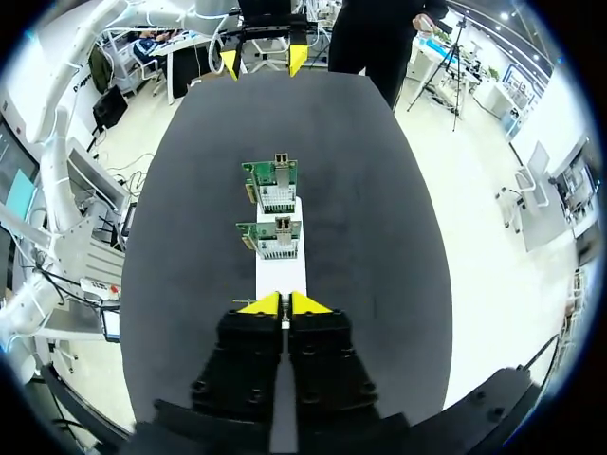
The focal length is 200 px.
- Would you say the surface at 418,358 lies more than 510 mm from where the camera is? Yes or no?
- no
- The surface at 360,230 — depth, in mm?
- about 340 mm
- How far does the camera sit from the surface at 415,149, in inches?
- about 57.5 in
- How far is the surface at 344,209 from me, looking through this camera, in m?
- about 0.357 m
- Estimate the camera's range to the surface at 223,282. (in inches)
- about 12.2 in
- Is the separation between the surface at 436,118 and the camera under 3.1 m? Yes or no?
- yes
